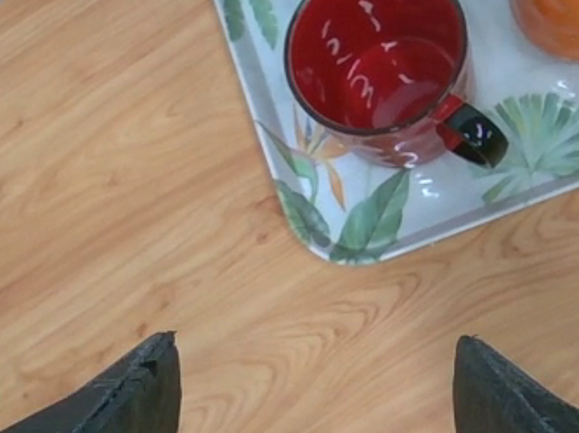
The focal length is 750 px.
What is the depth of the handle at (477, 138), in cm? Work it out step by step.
True span: about 3.7 cm
Opposite edges: (439, 113), (504, 156)
Span in the image = sqrt((504 - 439)^2 + (156 - 113)^2) = 78 px
Distance = focal length * true span / span in the image = 750 * 3.7 / 78 = 35.6 cm
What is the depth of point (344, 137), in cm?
36.2
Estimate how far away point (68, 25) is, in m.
0.51
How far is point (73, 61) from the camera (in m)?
0.51
